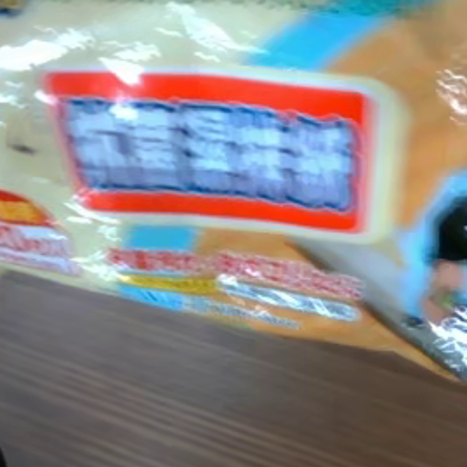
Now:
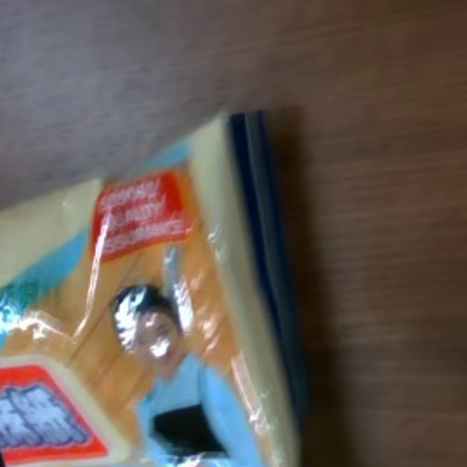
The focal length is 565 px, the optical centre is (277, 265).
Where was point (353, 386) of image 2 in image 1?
out of view
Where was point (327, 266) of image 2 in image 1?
out of view
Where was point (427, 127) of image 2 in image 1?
out of view
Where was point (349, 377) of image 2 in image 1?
out of view
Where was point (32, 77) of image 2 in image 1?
out of view
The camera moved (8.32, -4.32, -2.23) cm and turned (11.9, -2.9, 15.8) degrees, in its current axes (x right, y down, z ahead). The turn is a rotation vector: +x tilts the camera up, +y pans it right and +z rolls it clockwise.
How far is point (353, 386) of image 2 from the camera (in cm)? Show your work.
Match in image 1: out of view, so can't triangulate
Estimated depth: about 16.3 cm
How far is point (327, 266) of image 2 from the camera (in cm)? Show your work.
Match in image 1: out of view, so can't triangulate
Estimated depth: about 15.4 cm
